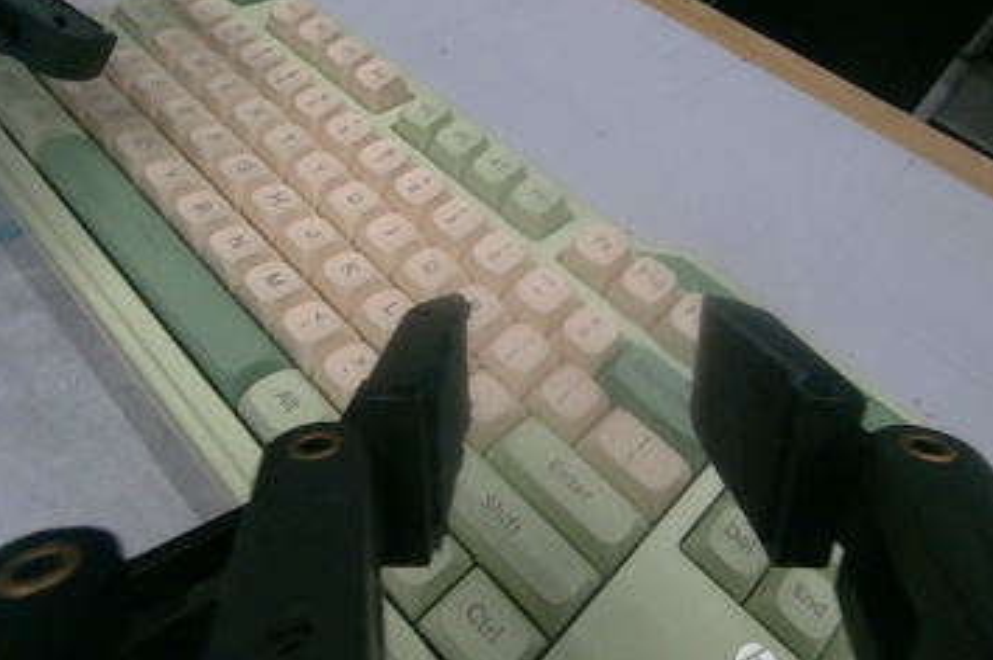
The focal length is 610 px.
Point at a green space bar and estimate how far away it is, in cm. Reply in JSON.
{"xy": [236, 353], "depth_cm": 15.6}
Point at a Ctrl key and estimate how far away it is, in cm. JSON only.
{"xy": [474, 627], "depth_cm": 12.6}
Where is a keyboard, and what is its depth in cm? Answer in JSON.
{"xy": [261, 194], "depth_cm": 19.1}
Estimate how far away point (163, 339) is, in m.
0.163
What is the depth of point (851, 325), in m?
0.249
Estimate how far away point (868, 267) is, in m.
0.276
